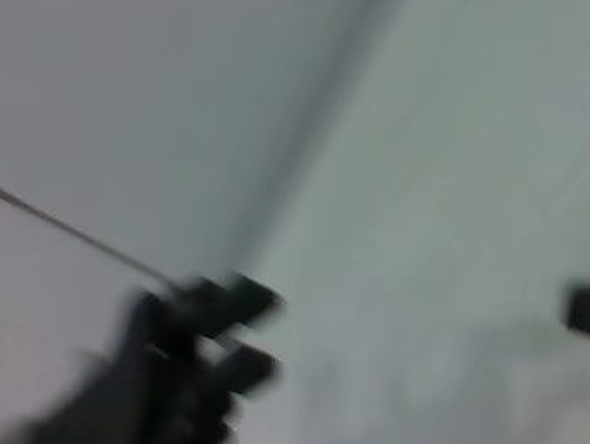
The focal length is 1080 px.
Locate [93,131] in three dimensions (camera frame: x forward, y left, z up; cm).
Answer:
(74.4, 13.4, 6.1)

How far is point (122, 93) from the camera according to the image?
29.29 inches

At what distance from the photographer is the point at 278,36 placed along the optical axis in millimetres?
769

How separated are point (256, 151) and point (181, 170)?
0.056 m

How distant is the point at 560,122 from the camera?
1.817 feet

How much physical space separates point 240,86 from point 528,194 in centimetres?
28.4

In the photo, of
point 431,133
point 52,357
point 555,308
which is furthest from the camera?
point 52,357

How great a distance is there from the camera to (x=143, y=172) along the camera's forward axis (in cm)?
76.3

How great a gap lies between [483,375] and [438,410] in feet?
0.106

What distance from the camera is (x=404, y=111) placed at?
0.702m

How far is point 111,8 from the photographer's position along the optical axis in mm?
727

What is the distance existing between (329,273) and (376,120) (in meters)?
0.115

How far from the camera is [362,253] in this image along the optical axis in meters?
0.664

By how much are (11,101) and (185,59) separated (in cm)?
11.6

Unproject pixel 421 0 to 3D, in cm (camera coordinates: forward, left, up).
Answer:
(75.7, -8.9, 15.6)

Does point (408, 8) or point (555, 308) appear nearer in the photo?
point (555, 308)

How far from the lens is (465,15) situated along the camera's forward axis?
0.692m

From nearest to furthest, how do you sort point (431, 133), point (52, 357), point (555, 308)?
1. point (555, 308)
2. point (431, 133)
3. point (52, 357)

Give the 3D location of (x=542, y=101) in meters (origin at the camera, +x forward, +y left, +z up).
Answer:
(0.576, -0.134, 0.066)

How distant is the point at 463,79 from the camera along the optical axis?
0.658m

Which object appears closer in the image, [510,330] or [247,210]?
[510,330]

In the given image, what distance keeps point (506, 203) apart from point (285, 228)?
9.51 inches
